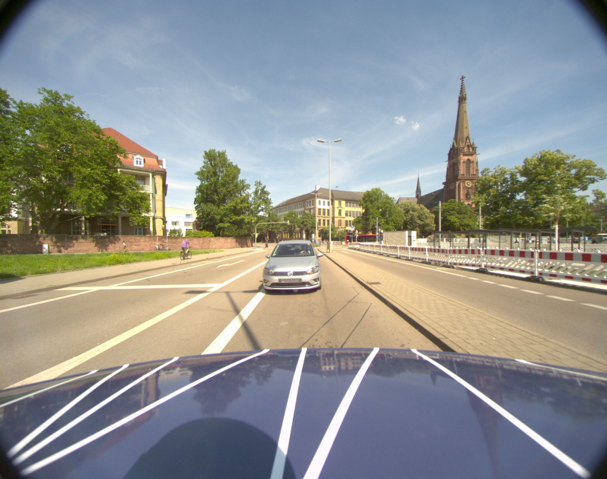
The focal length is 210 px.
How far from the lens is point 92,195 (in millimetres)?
25800

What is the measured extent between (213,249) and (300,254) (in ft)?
93.1

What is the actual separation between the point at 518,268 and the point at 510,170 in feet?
190

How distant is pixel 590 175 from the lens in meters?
40.5

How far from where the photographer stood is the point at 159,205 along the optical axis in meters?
42.3

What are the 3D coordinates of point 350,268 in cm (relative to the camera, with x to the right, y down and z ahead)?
(241, 138, 1119)

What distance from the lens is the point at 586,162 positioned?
1556 inches

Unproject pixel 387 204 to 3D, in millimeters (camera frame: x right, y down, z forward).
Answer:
(28494, -12950, 73052)

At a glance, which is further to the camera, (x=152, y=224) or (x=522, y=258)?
(x=152, y=224)

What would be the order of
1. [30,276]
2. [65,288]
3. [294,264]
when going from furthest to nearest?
[30,276] > [65,288] > [294,264]

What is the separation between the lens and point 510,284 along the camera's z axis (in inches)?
323

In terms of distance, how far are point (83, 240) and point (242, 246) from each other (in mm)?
24094

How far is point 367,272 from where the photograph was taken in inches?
392

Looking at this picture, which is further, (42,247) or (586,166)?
(586,166)

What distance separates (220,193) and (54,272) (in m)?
41.6

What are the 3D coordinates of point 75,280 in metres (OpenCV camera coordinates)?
(-10.20, 1.72, 9.48)

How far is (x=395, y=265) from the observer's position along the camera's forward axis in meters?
13.9

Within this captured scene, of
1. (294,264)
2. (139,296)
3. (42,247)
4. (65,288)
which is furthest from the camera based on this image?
(42,247)

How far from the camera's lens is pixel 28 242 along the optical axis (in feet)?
81.3

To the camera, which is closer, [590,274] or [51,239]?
[590,274]

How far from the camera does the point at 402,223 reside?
78.6m

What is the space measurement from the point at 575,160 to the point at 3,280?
7732 centimetres

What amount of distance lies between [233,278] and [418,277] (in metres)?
8.35
